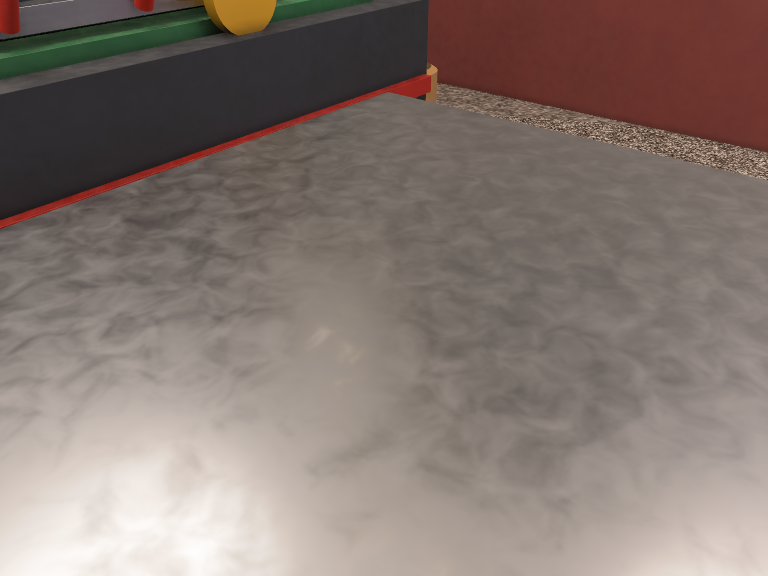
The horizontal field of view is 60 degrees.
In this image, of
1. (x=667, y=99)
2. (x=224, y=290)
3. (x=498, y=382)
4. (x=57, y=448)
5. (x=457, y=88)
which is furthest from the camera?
(x=457, y=88)

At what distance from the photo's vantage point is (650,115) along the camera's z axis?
3.879 meters

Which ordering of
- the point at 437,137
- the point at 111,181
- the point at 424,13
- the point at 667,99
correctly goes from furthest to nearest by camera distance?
the point at 667,99 → the point at 424,13 → the point at 111,181 → the point at 437,137

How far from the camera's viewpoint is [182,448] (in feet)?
2.249

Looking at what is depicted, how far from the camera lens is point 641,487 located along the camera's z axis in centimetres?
64.1

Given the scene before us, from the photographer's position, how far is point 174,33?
2028 mm

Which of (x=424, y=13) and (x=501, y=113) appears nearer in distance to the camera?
(x=424, y=13)

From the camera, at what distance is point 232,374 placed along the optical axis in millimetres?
785

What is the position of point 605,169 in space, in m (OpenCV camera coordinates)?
(0.437, -0.234, 1.310)

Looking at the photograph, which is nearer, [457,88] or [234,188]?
[234,188]

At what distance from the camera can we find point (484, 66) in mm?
4443

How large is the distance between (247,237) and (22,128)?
3.107ft

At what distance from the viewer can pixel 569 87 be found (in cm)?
412.4

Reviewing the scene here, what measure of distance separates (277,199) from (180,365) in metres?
0.474

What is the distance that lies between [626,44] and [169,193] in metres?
3.364

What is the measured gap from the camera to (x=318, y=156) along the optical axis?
4.507 ft

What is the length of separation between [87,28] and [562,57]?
2.949 metres

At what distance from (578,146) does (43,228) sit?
1051 mm

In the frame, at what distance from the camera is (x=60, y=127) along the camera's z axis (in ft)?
5.663

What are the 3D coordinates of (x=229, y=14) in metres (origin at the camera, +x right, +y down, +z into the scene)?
(-0.482, -0.853, 2.069)

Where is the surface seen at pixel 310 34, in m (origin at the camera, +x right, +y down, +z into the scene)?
(-0.253, -0.872, 2.282)

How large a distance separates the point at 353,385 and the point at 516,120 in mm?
3552

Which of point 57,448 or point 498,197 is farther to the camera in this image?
point 498,197
